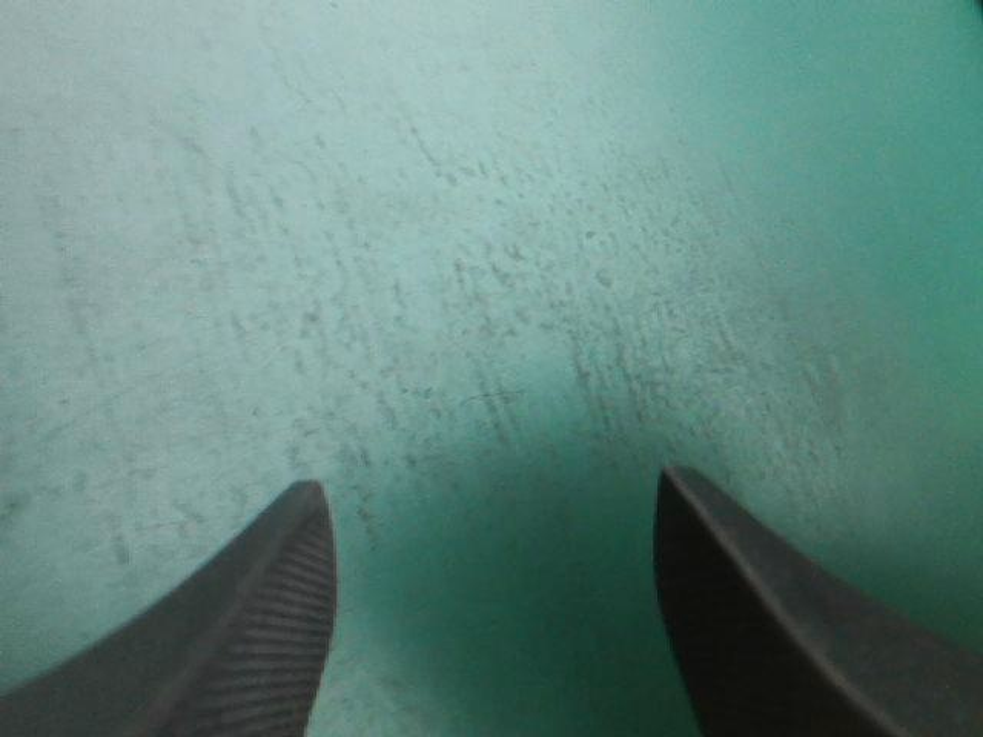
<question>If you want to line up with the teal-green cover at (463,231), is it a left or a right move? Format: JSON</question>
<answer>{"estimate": "left"}</answer>
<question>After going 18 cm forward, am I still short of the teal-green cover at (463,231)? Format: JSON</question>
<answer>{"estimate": true}</answer>
